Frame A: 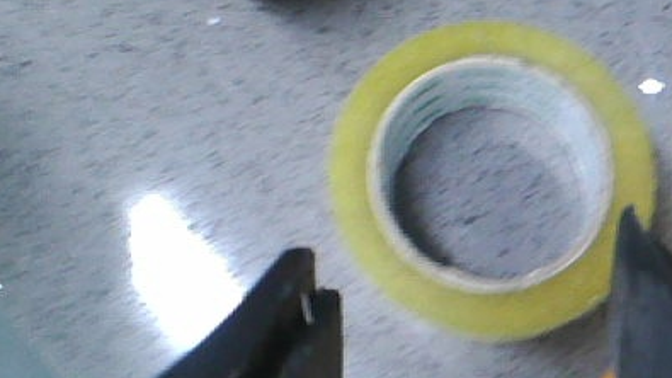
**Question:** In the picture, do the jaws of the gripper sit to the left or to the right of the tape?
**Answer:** Left.

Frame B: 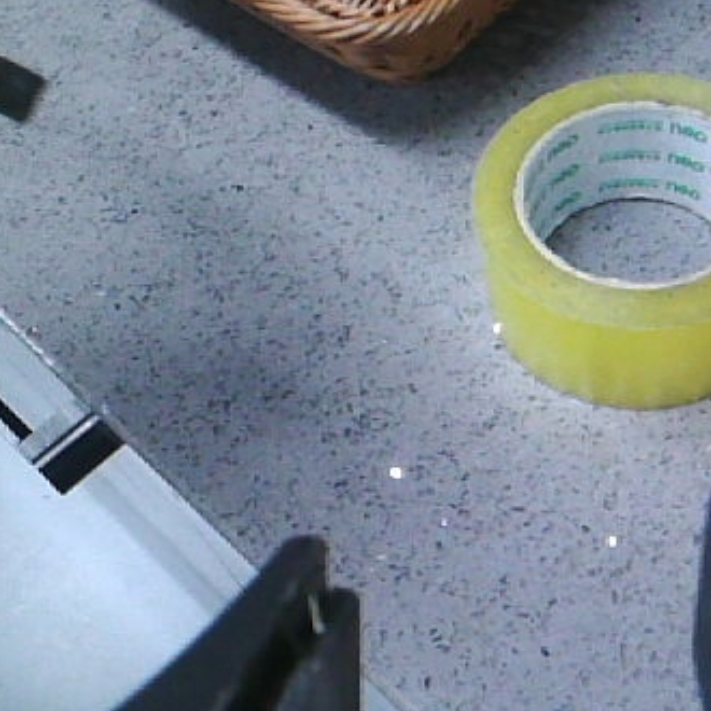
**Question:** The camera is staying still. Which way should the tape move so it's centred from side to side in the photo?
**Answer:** Left.

